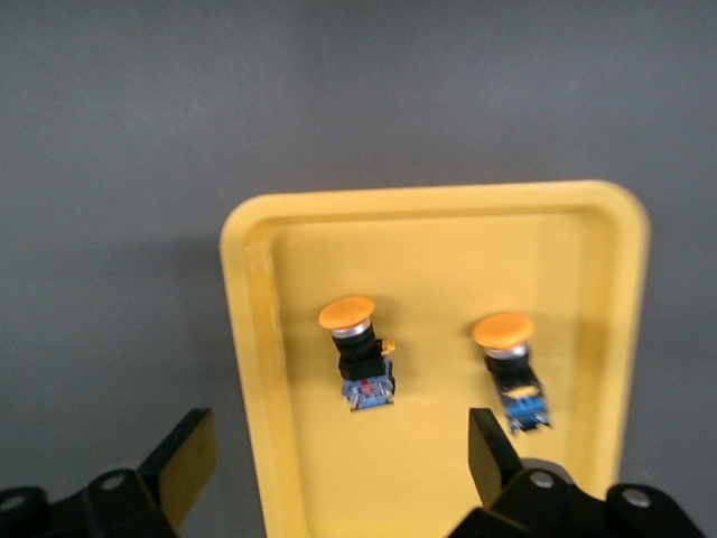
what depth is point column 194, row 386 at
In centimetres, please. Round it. 36
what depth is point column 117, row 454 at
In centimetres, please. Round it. 38
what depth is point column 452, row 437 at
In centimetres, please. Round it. 35
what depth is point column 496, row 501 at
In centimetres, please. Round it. 10
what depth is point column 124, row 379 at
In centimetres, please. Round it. 36
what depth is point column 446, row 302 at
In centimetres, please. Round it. 31
